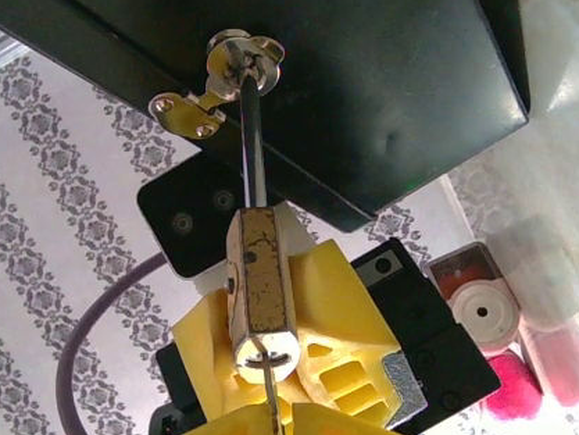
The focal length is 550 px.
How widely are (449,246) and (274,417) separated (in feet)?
2.407

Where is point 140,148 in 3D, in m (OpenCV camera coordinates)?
(-0.218, -0.102, 0.796)

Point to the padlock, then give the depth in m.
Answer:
(256, 291), 0.105 m

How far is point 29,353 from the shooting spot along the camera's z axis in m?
0.832

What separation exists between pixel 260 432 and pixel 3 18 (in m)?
0.108

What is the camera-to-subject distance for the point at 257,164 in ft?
0.452

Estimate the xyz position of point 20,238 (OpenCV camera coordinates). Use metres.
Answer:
(-0.410, 0.032, 0.816)

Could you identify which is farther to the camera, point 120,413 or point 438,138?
point 120,413

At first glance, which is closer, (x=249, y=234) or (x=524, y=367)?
(x=249, y=234)

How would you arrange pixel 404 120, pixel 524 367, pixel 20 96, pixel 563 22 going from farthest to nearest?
pixel 20 96, pixel 524 367, pixel 404 120, pixel 563 22

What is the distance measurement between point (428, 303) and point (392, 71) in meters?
0.080

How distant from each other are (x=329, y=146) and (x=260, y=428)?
130mm

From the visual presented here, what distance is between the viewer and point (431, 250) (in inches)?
30.83

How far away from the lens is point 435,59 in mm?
173

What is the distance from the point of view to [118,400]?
2.760ft

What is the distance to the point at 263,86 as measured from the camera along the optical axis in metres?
0.161

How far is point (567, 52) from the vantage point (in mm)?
158

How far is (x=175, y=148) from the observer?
2.603ft
